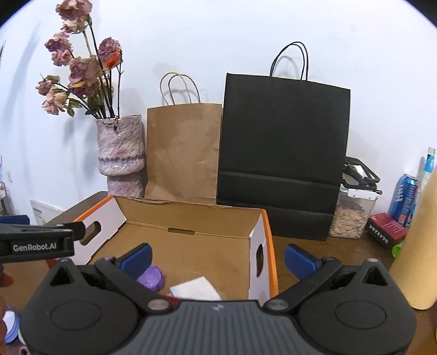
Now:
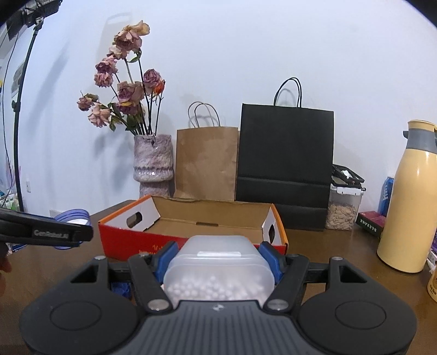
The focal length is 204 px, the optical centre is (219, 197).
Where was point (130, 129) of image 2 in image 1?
[91, 112]
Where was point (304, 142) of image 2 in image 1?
[310, 128]
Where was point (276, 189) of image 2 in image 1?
[270, 188]
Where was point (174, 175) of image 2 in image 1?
[146, 164]
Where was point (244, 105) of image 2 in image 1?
[228, 75]
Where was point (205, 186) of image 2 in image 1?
[180, 179]
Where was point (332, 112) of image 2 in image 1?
[348, 91]
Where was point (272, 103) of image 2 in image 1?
[267, 73]
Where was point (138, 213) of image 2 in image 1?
[96, 223]
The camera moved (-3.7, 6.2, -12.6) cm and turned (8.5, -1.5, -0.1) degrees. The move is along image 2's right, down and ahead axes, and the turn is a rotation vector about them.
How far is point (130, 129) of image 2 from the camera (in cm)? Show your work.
Match in image 1: (91, 112)
Lens distortion: too large to triangulate
Depth ≈ 58.0 cm
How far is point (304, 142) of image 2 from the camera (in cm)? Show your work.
Match in image 1: (310, 128)
Lens distortion: too large to triangulate
Depth ≈ 48.1 cm
